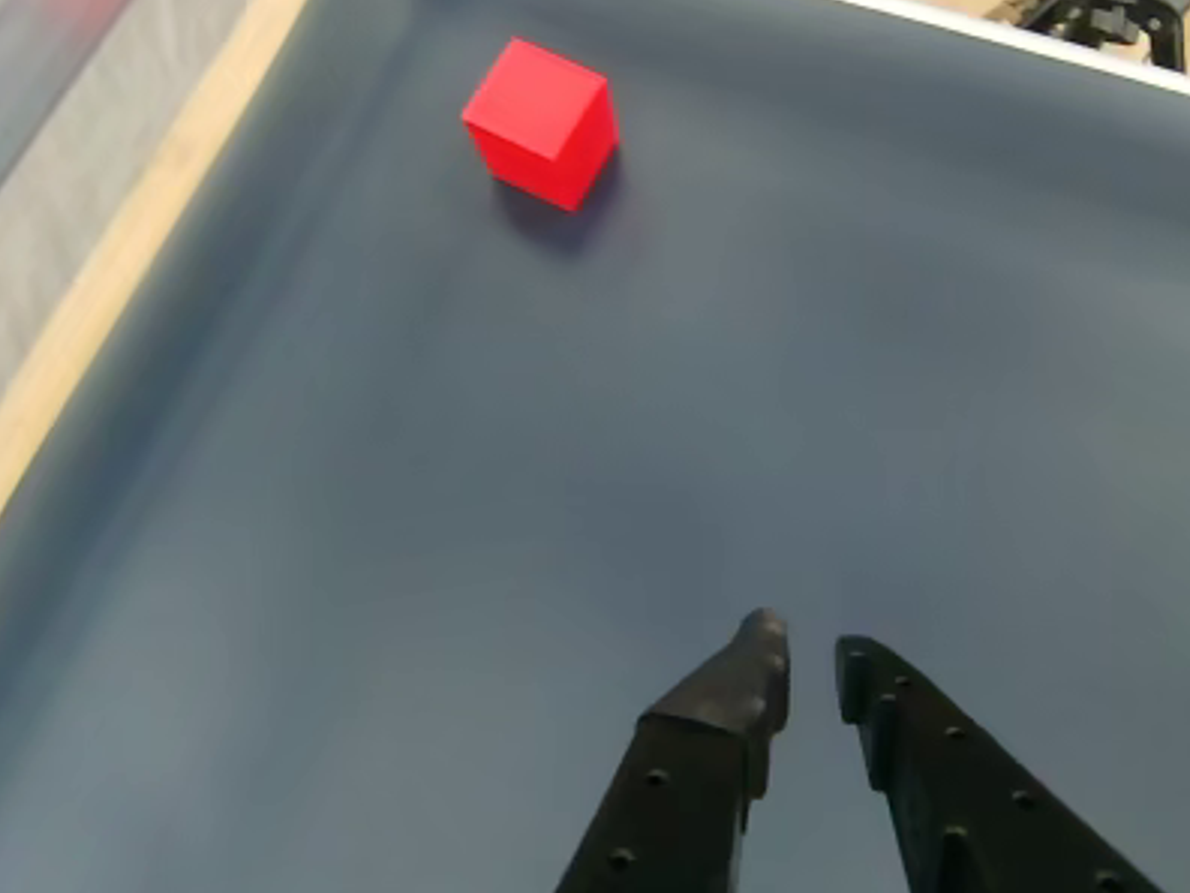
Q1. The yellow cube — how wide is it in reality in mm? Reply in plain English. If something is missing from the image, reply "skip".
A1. skip

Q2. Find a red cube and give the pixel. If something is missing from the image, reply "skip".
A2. 542,121

